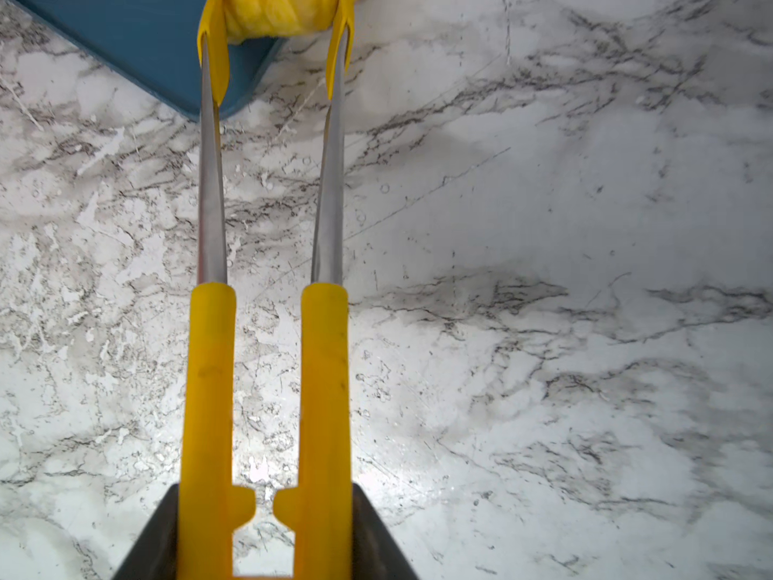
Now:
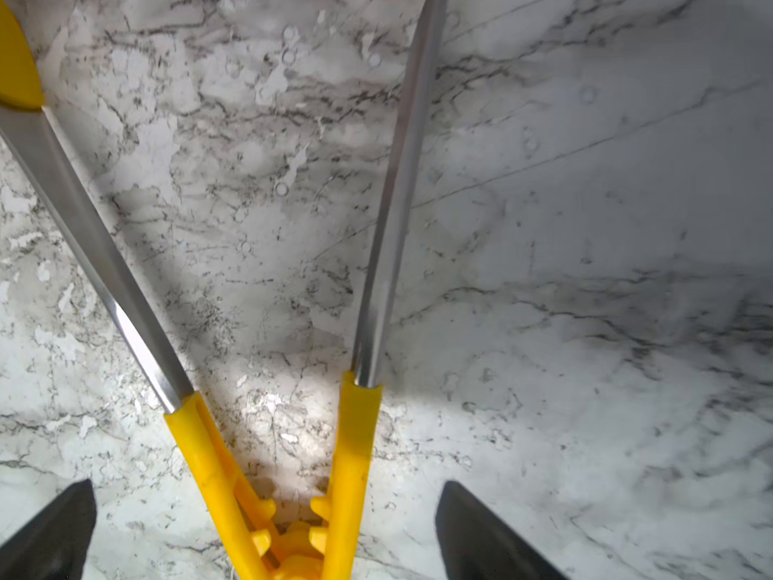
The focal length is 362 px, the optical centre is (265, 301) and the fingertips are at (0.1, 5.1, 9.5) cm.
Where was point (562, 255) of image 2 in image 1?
[392, 276]
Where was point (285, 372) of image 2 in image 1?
[245, 374]
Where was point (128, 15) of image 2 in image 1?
[132, 181]
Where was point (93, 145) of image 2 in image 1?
[116, 254]
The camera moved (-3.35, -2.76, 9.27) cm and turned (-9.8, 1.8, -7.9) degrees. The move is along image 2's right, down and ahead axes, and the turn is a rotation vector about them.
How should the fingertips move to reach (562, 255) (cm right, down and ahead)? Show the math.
Same point in image 1: (392, 276)
Lens distortion: small
Corrected for the turn = (392, 276) rotated by (9.8, -1.8, 7.9) degrees = (389, 231)
Parallax in x = 389 − 562 = -173 px
Pixels from centre = 389 − 265 = 124 px
Depth = (focal length × move right − pixels from centre × move ahead) / parallax = (362 × (-3.35) − 124 × 9.27) / (-173) = (-1212.7 − 1149.48) / (-173) = -2362.18 / (-173) = 13.7 cm
Right of the camera = (x − centre x) × depth / focal length = (562 − 265) × 13.7 / 362 = 11.2 cm
Down from the camera = (y − centre y) × depth / focal length = (255 − 301) × 13.7 / 362 = -1.7 cm
From the fingertips = (right, down, depth) − fingertips = (11.2, -1.7, 13.7) − (0.1, 5.1, 9.5) = (11.1, -6.8, 4.2) cm
Between the fingers? no
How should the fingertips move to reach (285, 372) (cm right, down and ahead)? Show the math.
Same point in image 1: (245, 374)
Lens distortion: small
Corrected for the turn = (245, 374) rotated by (9.8, -1.8, 7.9) degrees = (229, 307)
Parallax in y = 307 − 372 = -65 px
Pixels from centre = 307 − 301 = 6 px
Depth = (focal length × move down − pixels from centre × move ahead) / parallax = (362 × (-2.76) − 6 × 9.27) / (-65) = (-999.12 − 55.62) / (-65) = -1054.74 / (-65) = 16.2 cm
Right of the camera ≈ 0.9 cm
Down from the camera ≈ 2.9 cm
From the fingertips = (right, down, depth) − fingertips = (0.9, 2.9, 16.2) − (0.1, 5.1, 9.5) = (0.8, -2.2, 6.7) cm
Between the fingers? no
